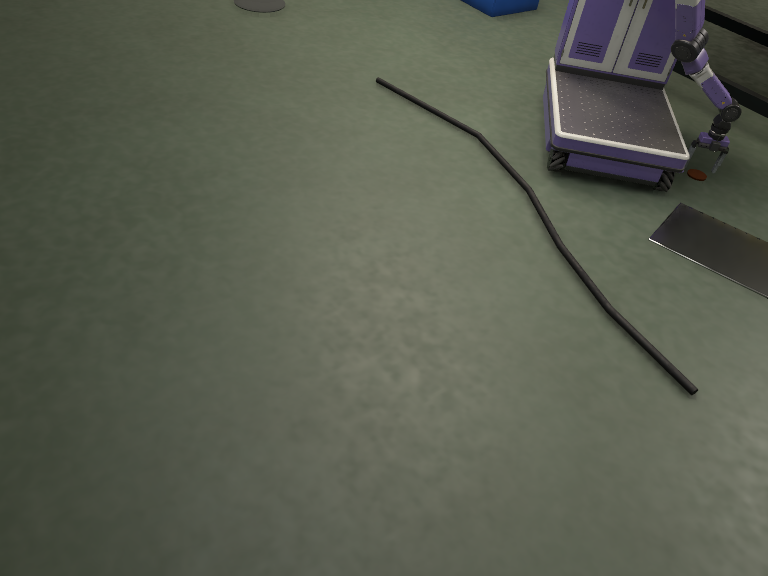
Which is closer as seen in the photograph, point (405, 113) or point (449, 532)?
point (449, 532)

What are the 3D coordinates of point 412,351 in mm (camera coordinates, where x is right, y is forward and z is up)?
(80, 1839, -178)

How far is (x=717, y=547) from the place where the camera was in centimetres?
150.1

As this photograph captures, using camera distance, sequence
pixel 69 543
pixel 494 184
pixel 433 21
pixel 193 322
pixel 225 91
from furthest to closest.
pixel 433 21 → pixel 225 91 → pixel 494 184 → pixel 193 322 → pixel 69 543

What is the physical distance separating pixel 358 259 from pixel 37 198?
1.072 m

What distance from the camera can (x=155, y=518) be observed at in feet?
4.588

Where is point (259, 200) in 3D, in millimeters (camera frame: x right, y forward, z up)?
(-433, 2278, 304)

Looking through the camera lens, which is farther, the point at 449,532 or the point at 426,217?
the point at 426,217

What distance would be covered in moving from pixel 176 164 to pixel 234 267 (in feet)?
2.006

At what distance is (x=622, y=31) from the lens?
108.92 inches

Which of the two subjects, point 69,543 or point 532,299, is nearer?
point 69,543

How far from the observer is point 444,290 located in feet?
6.706

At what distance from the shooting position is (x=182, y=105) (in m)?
2.699

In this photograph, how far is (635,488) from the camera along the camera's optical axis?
1.592 m

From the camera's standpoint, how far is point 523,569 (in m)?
1.410

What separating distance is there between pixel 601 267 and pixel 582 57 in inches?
44.93

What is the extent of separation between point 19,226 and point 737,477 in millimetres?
2164

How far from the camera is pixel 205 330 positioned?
5.929ft

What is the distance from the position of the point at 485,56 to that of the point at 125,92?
5.924 ft

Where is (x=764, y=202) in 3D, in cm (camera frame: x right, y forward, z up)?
(154.8, 266.7, 34.8)

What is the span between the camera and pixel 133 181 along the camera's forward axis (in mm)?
2275

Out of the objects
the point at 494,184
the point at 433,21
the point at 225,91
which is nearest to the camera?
the point at 494,184

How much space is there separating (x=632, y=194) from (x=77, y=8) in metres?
2.813
